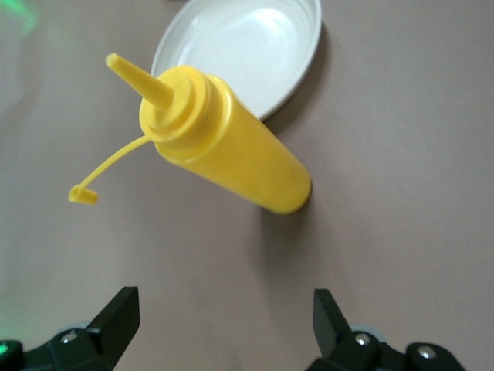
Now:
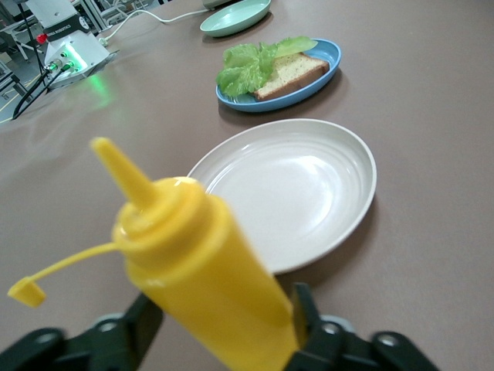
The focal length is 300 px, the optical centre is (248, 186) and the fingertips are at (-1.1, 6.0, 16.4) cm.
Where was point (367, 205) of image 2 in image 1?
[316, 36]
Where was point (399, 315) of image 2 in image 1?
[358, 122]
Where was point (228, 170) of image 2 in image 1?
[189, 50]
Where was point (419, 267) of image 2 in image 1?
[369, 79]
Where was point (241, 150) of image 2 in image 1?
[193, 25]
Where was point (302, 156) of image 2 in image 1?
[252, 10]
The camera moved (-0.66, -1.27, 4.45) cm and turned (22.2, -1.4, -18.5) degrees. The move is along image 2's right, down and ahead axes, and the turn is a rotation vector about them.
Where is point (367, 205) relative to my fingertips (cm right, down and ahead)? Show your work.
Match in image 1: (316, 36)
Lens distortion: small
Without the rotation = (316, 36) rotated by (-22.2, 1.4, 18.5) degrees = (340, 188)
Disparity in x = 340 − 367 = -27 px
Pixels from centre = 340 − 248 = 92 px
Depth = (focal length × move right − pixels from centre × move ahead) / disparity = (300 × (-0.66) − 92 × 4.45) / (-27) = (-198 − 409.4) / (-27) = -607.4 / (-27) = 22.5 cm
Right of the camera = (x − centre x) × depth / focal length = (367 − 248) × 22.5 / 300 = 8.9 cm
Down from the camera = (y − centre y) × depth / focal length = (205 − 186) × 22.5 / 300 = 1.4 cm
Offset = (right, down, depth) − fingertips = (8.9, 1.4, 22.5) − (-1.1, 6.0, 16.4) = (10.0, -4.6, 6.1) cm
Between the fingers? no
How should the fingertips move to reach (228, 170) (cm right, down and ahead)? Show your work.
Match in image 1: (189, 50)
Lens distortion: small
Without the rotation = (189, 50) rotated by (-22.2, 1.4, 18.5) degrees = (226, 164)
Disparity in y = 164 − 170 = -6 px, too small to triangulate
Estimated depth ≈ 35.1 cm
Right of the camera = (x − centre x) × depth / focal length = (228 − 248) × 35.1 / 300 = -2.3 cm
Down from the camera = (y − centre y) × depth / focal length = (170 − 186) × 35.1 / 300 = -1.9 cm
Offset = (right, down, depth) − fingertips = (-2.3, -1.9, 35.1) − (-1.1, 6.0, 16.4) = (-1.2, -7.9, 18.7) cm
Between the fingers? no
